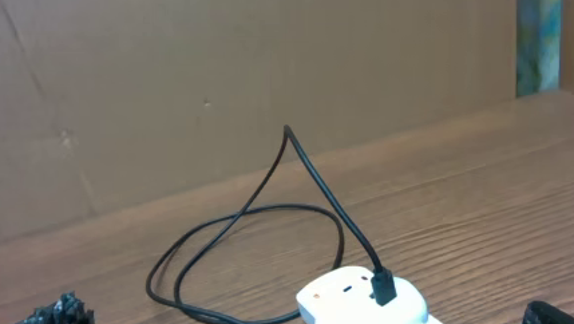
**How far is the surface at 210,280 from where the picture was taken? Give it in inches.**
I'd say 17.5 in.

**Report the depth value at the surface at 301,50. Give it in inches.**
Somewhere near 23.7 in.

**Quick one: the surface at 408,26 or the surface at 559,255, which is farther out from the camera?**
The surface at 408,26 is further.

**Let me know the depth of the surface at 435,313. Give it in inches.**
Its depth is about 13.1 in.

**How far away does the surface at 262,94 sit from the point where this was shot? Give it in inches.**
About 24.2 in from the camera.

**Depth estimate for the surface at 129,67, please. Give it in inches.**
Around 22.6 in.

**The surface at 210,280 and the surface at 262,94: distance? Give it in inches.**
Straight line: 10.9 in.

